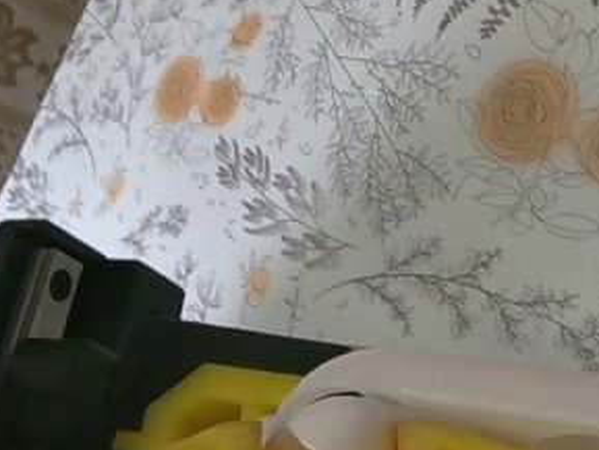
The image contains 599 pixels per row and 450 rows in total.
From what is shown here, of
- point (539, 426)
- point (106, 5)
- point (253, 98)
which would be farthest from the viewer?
point (106, 5)

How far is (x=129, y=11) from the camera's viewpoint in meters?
0.505

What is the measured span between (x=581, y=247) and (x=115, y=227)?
0.273m

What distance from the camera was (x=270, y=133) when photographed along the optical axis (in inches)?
15.11

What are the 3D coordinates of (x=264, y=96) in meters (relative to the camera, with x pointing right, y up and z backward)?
(-0.017, 0.063, -0.394)

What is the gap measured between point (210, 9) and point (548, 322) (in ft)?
0.876

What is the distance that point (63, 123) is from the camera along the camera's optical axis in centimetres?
52.6

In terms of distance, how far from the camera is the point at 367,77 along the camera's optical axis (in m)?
0.349

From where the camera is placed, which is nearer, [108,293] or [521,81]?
[108,293]

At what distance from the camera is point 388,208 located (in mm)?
325

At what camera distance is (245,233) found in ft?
1.246

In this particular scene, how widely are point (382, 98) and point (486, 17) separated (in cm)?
5.5

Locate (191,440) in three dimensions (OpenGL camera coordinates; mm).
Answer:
(-11, -22, -87)

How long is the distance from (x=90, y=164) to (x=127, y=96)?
0.047m

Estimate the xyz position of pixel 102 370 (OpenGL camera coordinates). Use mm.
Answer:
(-31, -23, -132)

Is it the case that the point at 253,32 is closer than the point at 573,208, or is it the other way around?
the point at 573,208

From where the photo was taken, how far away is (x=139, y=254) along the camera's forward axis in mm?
432

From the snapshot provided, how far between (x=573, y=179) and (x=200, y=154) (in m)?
0.206

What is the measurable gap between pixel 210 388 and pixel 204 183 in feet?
0.943

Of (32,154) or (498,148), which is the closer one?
(498,148)

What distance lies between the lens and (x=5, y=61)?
609mm

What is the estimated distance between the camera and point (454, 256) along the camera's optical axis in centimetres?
29.8

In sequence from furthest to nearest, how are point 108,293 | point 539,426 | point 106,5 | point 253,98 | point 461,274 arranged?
point 106,5, point 253,98, point 461,274, point 108,293, point 539,426
